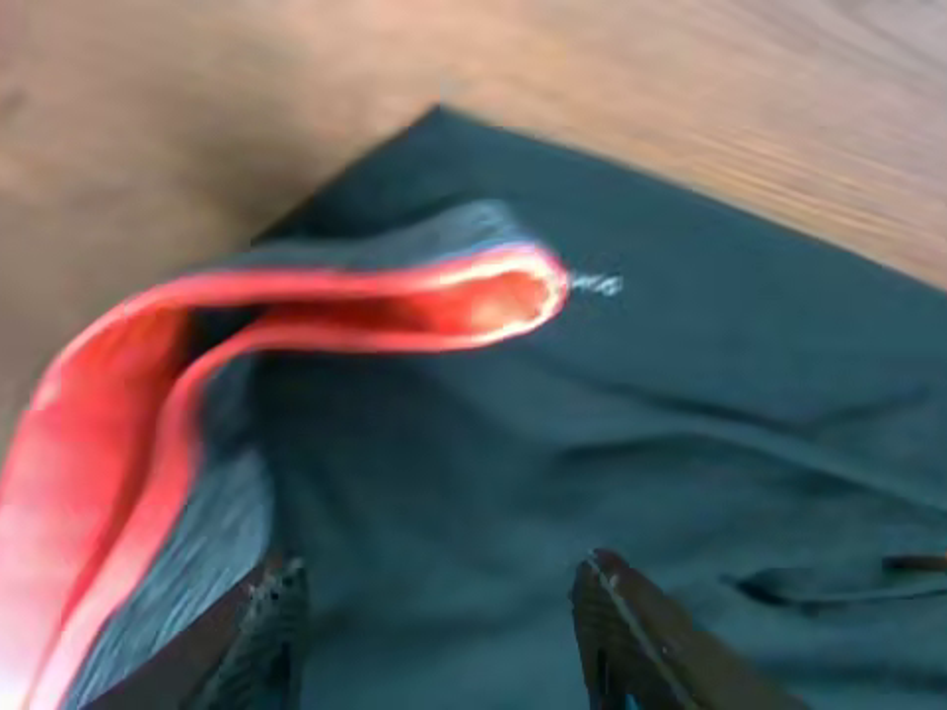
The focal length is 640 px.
Quick check: fingertips to the tiny white logo at pixel (598, 281), along the approach axis, how far in millimetres? Answer: The remaining forward travel before the fingers are even with the tiny white logo at pixel (598, 281) is 200 millimeters.
Would you say the tiny white logo at pixel (598, 281) is left or right of the gripper? Answer: Horizontally, the tiny white logo at pixel (598, 281) is offset from the gripper to the right.
